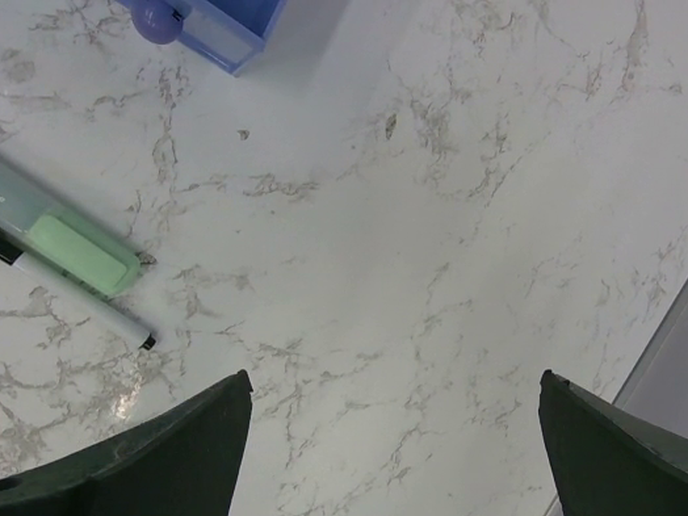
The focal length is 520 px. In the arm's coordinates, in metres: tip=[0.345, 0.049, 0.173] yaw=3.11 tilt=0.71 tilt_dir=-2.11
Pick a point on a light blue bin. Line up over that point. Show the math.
Light blue bin: at (227, 32)
Spot straight below the gripper: (286, 287)
Offset right in the image ~ -0.030 m
Offset up in the image ~ 0.111 m
Image right, in the arm's axes = (cos(yaw), sin(yaw)) = (cos(3.11), sin(3.11)) = (-1.000, 0.032)
Image up, in the arm's axes = (-sin(yaw), cos(yaw)) = (-0.032, -1.000)
Move = offset right * image right + offset up * image up = -0.030 * (-1.000, 0.032) + 0.111 * (-0.032, -1.000) = (0.026, -0.112) m
Goal = tip + move = (0.345, 0.049) + (0.026, -0.112) = (0.371, -0.063) m
Length of the move = sqrt(0.026**2 + (-0.112)**2) = 0.115 m
Lined up before moving (within 0.02 m)? 0.115 >= 0.02, so no
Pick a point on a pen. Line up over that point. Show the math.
Pen: at (141, 334)
Spot straight below the gripper: (286, 287)
Offset right in the image ~ -0.077 m
Offset up in the image ~ -0.016 m
Image right, in the arm's axes = (cos(yaw), sin(yaw)) = (cos(3.11), sin(3.11)) = (-1.000, 0.032)
Image up, in the arm's axes = (-sin(yaw), cos(yaw)) = (-0.032, -1.000)
Move = offset right * image right + offset up * image up = -0.077 * (-1.000, 0.032) + (-0.016) * (-0.032, -1.000) = (0.078, 0.014) m
Goal = tip + move = (0.345, 0.049) + (0.078, 0.014) = (0.423, 0.063) m
Length of the move = sqrt(0.078**2 + 0.014**2) = 0.079 m
Lined up before moving (within 0.02 m)? 0.079 >= 0.02, so no
